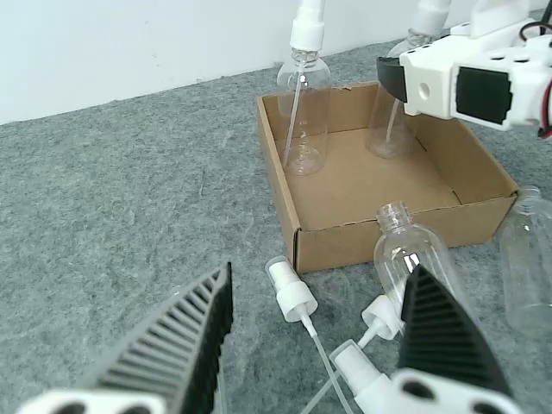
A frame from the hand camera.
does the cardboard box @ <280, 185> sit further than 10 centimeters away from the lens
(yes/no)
Yes.
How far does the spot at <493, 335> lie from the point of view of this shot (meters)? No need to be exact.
Roughly 0.26 meters.
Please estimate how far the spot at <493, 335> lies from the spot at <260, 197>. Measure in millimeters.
Roughly 202 millimeters.
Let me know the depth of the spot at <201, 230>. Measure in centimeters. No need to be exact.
Roughly 32 centimeters.
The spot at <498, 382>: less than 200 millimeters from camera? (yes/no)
Yes.
